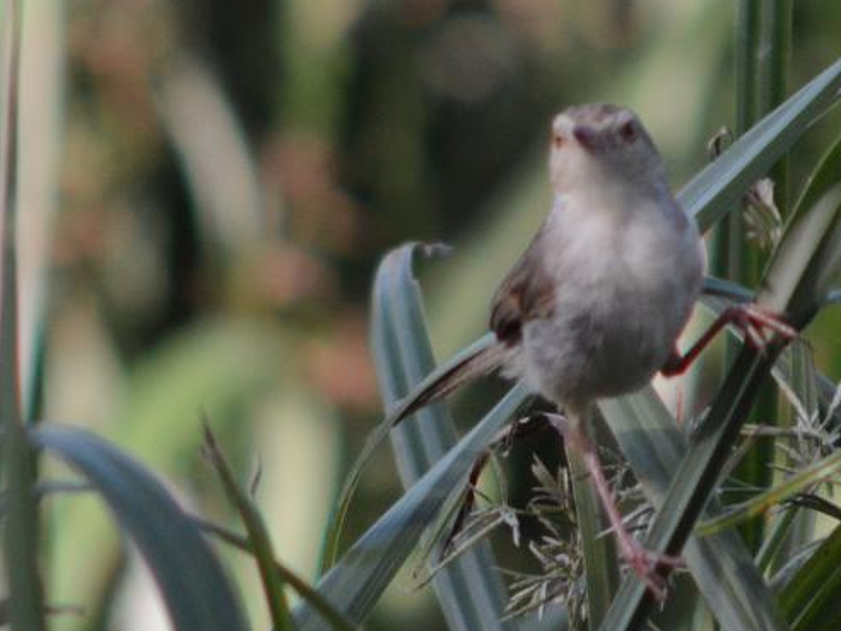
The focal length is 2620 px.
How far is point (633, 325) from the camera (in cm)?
50.1
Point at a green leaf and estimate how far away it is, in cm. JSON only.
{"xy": [734, 595], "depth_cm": 44.5}
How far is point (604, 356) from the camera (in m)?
0.505
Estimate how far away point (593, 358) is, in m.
0.507
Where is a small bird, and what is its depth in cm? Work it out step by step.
Location: (600, 293)
Endpoints: (621, 108), (628, 566)
Size in pixels = sqrt((628 - 621)**2 + (566 - 108)**2) = 458 px
True size ~ 9.1 cm
Distance = focal length * true size / size in pixels = 2620 * 9.1 / 458 = 52.1 cm
